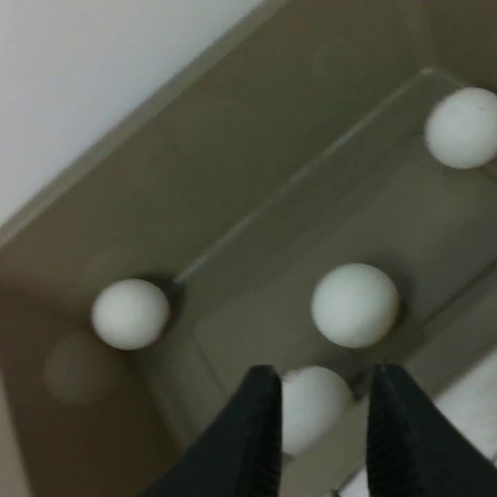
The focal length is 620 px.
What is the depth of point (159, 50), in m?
0.329
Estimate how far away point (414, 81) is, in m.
0.328
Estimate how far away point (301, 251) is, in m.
0.305
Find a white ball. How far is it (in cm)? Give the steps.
Location: (470, 118)
Endpoints: (447, 97), (489, 160)
Size in pixels = √((489 − 447)² + (160 − 97)²) = 76 px
Physical size ≈ 3.4 cm
Distance from the camera = focal length × physical size / size in pixels = 620 × 3.4 / 76 = 27.7 cm
